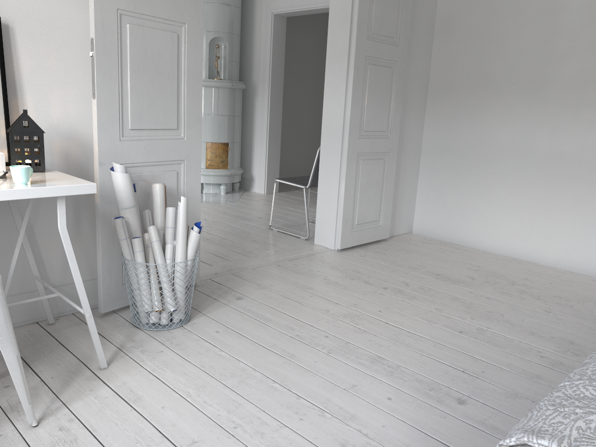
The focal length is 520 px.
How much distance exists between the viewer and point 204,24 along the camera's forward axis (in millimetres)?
5831

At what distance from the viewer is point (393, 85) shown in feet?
13.6

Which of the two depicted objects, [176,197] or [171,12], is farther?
[176,197]

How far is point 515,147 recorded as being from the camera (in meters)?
4.12

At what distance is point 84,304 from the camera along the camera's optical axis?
2010mm

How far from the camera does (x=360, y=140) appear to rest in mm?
3958

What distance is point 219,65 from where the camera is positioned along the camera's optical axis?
6049 mm

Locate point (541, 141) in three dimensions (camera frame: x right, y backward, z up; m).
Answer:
(1.88, -3.98, 0.62)

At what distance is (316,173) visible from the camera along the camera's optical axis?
4.33 m

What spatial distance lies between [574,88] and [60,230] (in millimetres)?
3594

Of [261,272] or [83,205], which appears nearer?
[83,205]

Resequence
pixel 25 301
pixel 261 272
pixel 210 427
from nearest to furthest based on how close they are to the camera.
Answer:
pixel 210 427 < pixel 25 301 < pixel 261 272

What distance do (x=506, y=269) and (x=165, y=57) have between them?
110 inches

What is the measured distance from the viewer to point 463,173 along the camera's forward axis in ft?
14.6

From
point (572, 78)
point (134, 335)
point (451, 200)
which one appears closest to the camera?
point (134, 335)

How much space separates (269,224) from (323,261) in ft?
3.43

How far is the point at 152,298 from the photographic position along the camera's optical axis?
2.50 meters

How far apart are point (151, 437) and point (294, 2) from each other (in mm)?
5131

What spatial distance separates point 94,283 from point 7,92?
1033mm

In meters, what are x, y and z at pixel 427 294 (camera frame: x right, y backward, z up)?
(0.81, -3.21, -0.45)

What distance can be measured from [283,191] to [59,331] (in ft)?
14.7

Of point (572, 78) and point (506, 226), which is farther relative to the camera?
point (506, 226)

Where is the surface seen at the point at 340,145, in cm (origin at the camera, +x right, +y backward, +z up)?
(33, -392, 58)
